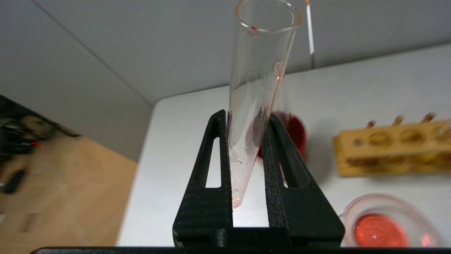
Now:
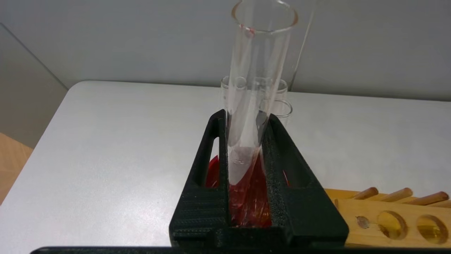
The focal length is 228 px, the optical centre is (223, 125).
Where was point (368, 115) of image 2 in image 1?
[385, 71]
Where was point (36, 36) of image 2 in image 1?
[133, 76]
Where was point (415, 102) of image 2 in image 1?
[434, 48]
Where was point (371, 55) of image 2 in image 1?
[371, 22]
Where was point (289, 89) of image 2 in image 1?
[309, 68]
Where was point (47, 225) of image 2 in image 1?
[161, 190]
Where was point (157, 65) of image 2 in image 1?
[208, 75]
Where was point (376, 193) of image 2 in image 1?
[372, 125]
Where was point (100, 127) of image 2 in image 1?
[179, 126]
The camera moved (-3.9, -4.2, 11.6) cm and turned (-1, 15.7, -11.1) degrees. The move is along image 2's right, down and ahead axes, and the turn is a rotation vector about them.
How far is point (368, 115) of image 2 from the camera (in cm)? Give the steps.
Same point in image 1: (385, 71)
Lens distortion: small
With the camera's turn undone = (385, 71) rotated by (1, -15.7, 11.1) degrees = (312, 97)
Shift in x = 312 - 368 = -56 px
Pixels from centre = 312 - 223 = 89 px
Depth = (focal length * move right - pixels from centre * move ahead) / shift = (228 * (-3.9) - 89 * 11.6) / (-56) = (-889.2 - 1032.4) / (-56) = -1921.6 / (-56) = 34.3 cm
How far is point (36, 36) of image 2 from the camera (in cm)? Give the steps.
Same point in image 1: (133, 76)
Lens distortion: small
With the camera's turn undone = (133, 76) rotated by (1, -15.7, 11.1) degrees = (64, 38)
Shift in x = 64 - 36 = 28 px
Pixels from centre = 64 - 223 = -159 px
Depth = (focal length * move right - pixels from centre * move ahead) / shift = (228 * (-3.9) - (-159) * 11.6) / 28 = (-889.2 - (-1844.4)) / 28 = 955.2 / 28 = 34.1 cm
